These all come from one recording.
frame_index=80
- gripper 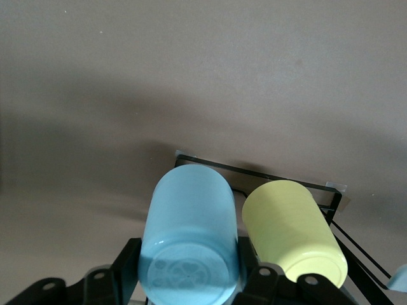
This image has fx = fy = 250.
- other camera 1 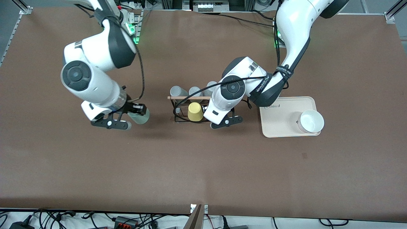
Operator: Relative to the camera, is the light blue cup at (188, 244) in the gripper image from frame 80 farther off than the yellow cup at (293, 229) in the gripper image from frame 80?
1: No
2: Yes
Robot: 1: No
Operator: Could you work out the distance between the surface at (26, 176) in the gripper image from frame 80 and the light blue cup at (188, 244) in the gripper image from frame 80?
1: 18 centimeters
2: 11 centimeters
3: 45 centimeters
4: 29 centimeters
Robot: 4: 29 centimeters
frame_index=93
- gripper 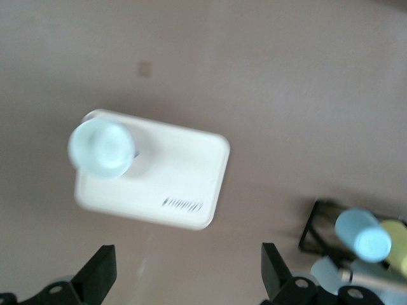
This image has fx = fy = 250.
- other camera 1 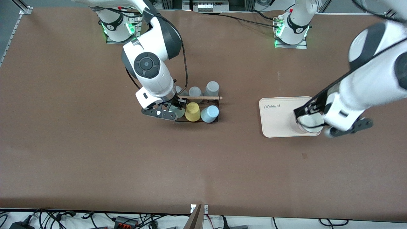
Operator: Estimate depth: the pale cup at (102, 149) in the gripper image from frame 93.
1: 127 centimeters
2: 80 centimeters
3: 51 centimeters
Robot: 3: 51 centimeters
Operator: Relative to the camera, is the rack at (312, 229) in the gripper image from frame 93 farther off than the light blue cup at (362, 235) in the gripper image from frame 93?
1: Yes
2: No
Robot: 1: Yes
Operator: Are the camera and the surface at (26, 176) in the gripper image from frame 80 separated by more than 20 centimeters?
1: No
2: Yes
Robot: 2: Yes
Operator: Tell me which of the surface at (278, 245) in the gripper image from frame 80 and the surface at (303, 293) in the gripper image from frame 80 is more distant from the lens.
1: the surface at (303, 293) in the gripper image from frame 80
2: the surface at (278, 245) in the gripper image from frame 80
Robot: 2: the surface at (278, 245) in the gripper image from frame 80
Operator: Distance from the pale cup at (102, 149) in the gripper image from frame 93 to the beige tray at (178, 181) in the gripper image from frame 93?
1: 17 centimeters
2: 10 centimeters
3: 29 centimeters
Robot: 1: 17 centimeters
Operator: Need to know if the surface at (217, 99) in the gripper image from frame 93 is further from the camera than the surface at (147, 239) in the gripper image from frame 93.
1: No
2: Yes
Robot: 1: No
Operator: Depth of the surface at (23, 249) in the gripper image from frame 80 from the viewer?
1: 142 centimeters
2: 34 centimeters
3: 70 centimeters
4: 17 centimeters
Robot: 2: 34 centimeters
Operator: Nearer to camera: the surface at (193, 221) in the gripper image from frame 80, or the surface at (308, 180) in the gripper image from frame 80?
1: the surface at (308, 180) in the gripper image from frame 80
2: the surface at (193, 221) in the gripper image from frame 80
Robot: 2: the surface at (193, 221) in the gripper image from frame 80
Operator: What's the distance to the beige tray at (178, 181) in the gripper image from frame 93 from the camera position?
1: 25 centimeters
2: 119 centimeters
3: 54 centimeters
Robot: 3: 54 centimeters
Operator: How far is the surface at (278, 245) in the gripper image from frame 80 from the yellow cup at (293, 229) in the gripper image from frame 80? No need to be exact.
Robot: 2 centimeters.
